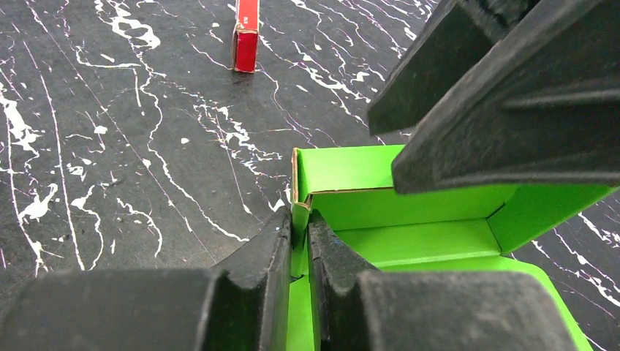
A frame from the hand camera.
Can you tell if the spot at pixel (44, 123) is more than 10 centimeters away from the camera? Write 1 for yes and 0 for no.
1
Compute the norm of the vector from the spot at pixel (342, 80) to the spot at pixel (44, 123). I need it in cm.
around 21.1 centimeters
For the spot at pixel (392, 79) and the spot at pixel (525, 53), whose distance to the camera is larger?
the spot at pixel (392, 79)
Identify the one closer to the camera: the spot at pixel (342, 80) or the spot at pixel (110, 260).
the spot at pixel (110, 260)
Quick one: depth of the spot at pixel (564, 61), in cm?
around 7.2 centimeters
